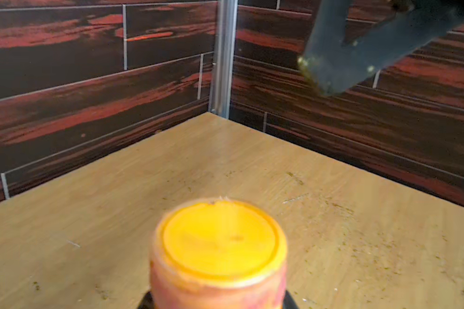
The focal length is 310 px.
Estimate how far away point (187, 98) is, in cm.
75.0
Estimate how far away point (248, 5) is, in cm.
71.4
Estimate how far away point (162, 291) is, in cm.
6.8
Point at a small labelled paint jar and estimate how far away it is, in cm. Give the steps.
Pixel: (219, 243)
Edge pixels: (153, 300), (282, 300)
Size in the image = 282 − 153 = 129 px
True size ≈ 2.9 cm
Depth = focal length × true size ÷ size in the image = 310 × 2.9 ÷ 129 = 7.0 cm
